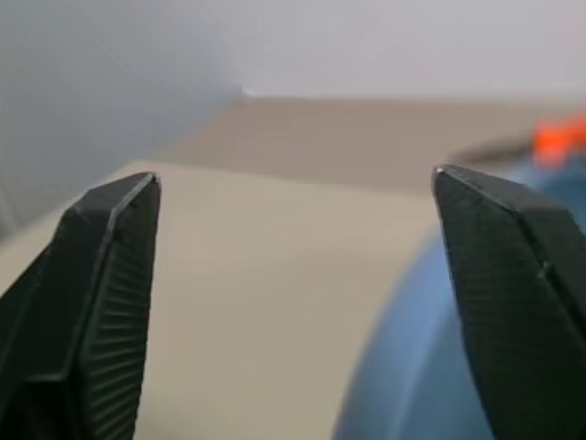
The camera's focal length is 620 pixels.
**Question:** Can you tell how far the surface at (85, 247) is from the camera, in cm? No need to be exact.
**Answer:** Roughly 7 centimeters.

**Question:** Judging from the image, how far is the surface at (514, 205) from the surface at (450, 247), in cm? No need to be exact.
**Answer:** Roughly 2 centimeters.

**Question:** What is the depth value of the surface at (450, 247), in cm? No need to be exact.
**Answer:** Roughly 10 centimeters.

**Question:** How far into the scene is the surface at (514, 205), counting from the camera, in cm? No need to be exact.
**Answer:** Roughly 8 centimeters.

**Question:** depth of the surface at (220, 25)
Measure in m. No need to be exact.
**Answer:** Roughly 0.82 meters.

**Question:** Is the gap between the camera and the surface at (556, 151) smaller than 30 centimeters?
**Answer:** Nope.

